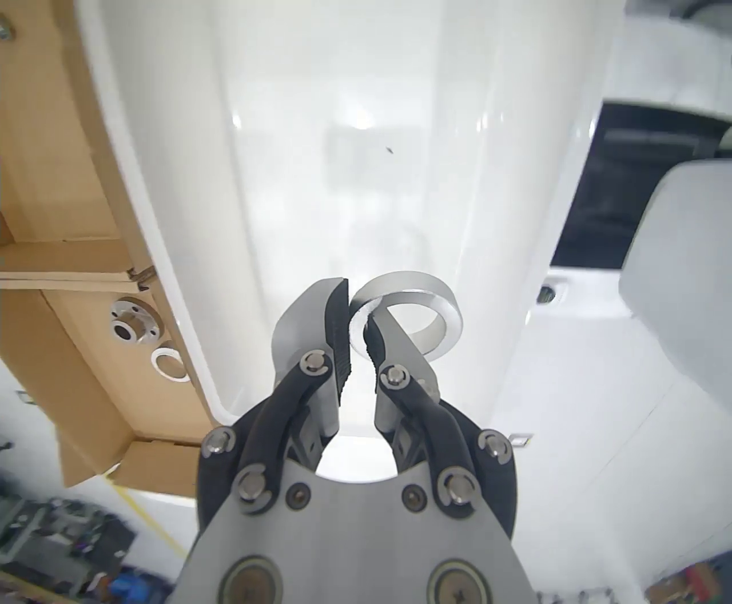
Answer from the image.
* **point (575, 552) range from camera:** 224.3 cm
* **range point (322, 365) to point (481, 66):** 20.4 cm
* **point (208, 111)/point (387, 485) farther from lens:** point (208, 111)
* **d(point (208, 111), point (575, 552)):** 380.0 cm
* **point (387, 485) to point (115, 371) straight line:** 41.3 cm
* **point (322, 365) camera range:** 8.7 cm
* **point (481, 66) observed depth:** 16.1 cm
